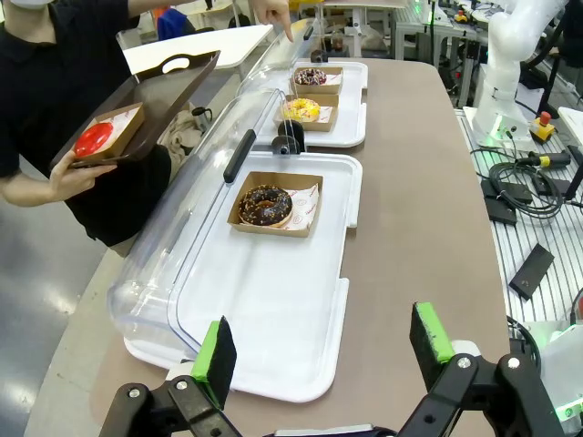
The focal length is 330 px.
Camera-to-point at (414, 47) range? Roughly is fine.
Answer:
289 cm
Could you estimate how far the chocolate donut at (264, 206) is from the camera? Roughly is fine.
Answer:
56 cm
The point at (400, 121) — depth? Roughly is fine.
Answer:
75 cm
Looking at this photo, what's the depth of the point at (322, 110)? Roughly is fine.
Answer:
79 cm
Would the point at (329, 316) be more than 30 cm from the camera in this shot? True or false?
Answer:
true
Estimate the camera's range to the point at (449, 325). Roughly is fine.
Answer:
41 cm
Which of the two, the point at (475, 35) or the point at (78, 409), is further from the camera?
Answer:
the point at (475, 35)
